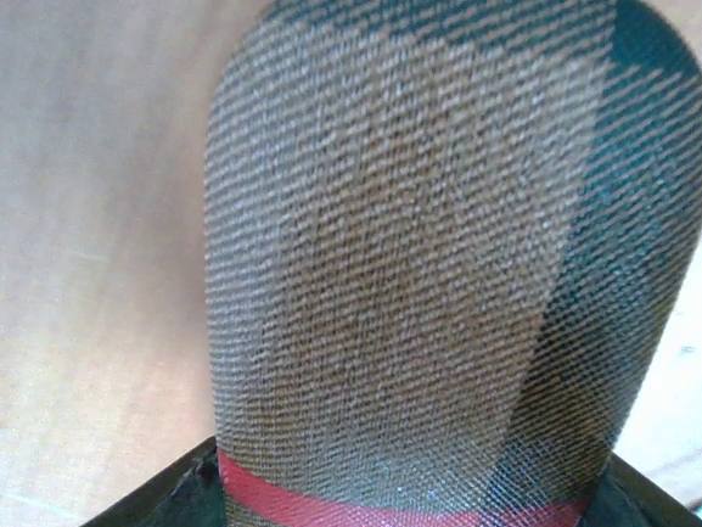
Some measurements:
Relative to my fingertips, how far to the side is the case seen at (450,280)?

right 0.6 centimetres

